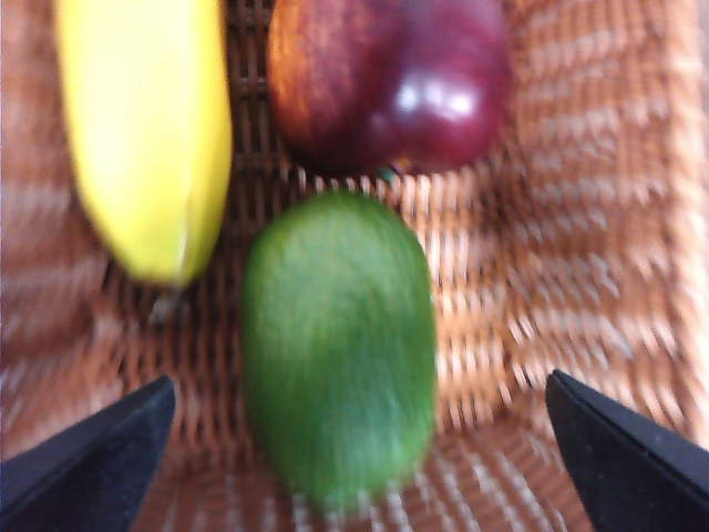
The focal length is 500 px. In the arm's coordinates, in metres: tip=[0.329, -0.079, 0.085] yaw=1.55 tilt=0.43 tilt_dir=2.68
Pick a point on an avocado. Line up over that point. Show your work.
Avocado: at (338, 344)
Going straight down, the gripper lands at: (366, 387)
Offset right in the picture: about -0.008 m
Offset up in the picture: about 0.012 m
Picture right, in the arm's axes = (cos(yaw), sin(yaw)) = (cos(1.55), sin(1.55)) = (0.021, 1.000)
Picture up, in the arm's axes = (-sin(yaw), cos(yaw)) = (-1.000, 0.021)
Move = offset right * picture right + offset up * picture up = -0.008 * (0.021, 1.000) + 0.012 * (-1.000, 0.021) = (-0.012, -0.008) m
New position = tip + move = (0.329, -0.079) + (-0.012, -0.008) = (0.317, -0.087) m
Length of the move = sqrt((-0.012)^2 + (-0.008)^2) = 0.014 m
Lined up before moving (within 0.02 m)? 0.014 < 0.02, so yes
